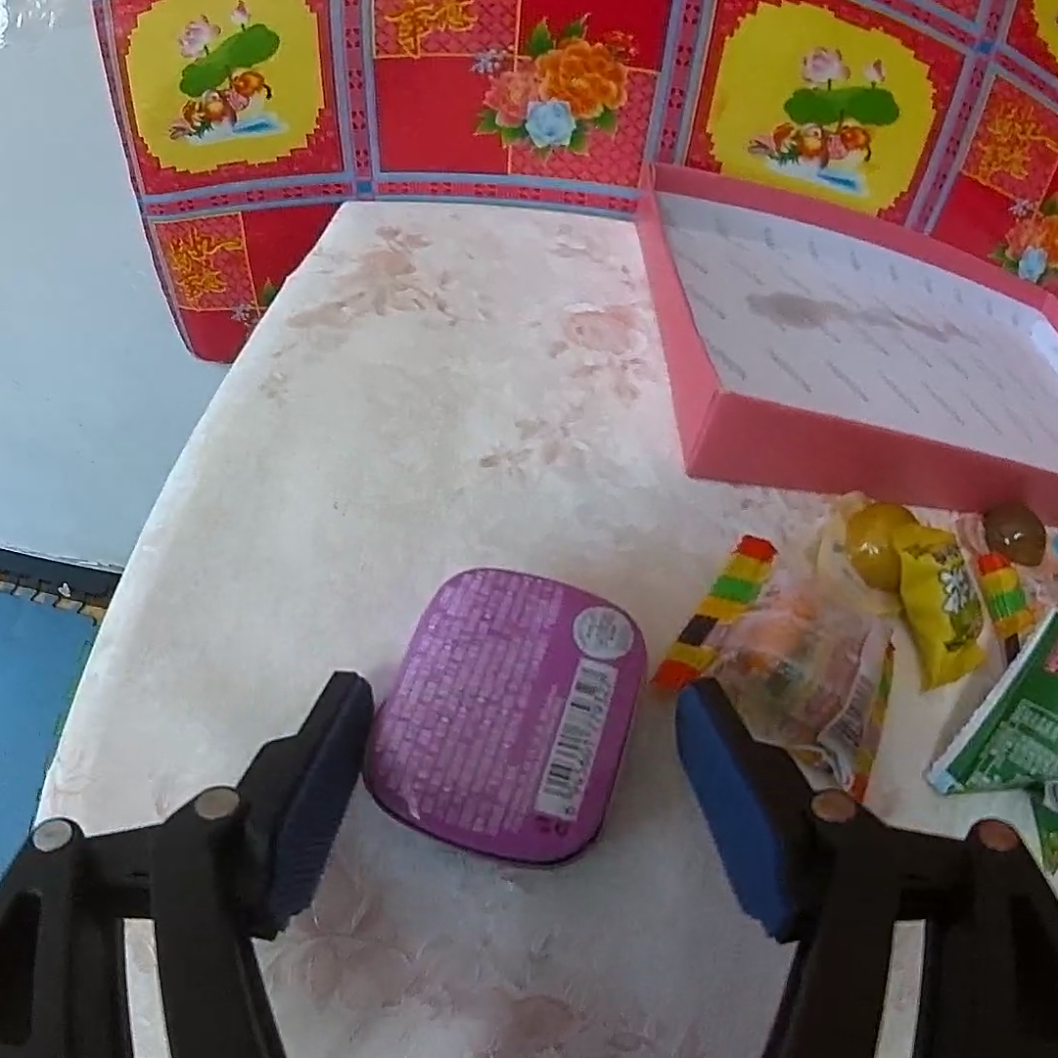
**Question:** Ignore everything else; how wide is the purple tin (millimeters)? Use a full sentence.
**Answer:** The true width of the purple tin is 46 mm.

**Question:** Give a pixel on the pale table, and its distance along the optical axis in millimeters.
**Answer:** [448, 411], 178 mm

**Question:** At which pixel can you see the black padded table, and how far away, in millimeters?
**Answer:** The camera can't see the black padded table from here.

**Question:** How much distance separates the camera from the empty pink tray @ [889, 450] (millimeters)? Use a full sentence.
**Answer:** The empty pink tray @ [889, 450] lies at roughly 149 mm from the camera.

